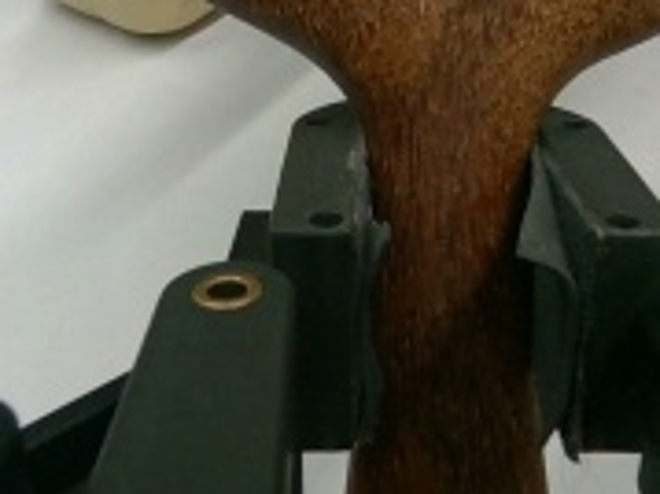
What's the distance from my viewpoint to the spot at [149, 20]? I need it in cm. About 27.9 cm from the camera.
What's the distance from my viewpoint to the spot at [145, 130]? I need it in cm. About 26.3 cm from the camera.
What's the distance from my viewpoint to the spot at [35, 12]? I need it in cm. About 31.8 cm from the camera.
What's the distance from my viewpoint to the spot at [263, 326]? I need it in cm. About 7.1 cm from the camera.
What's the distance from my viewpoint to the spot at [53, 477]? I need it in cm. About 7.1 cm from the camera.
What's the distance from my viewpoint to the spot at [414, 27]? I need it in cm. About 8.8 cm from the camera.
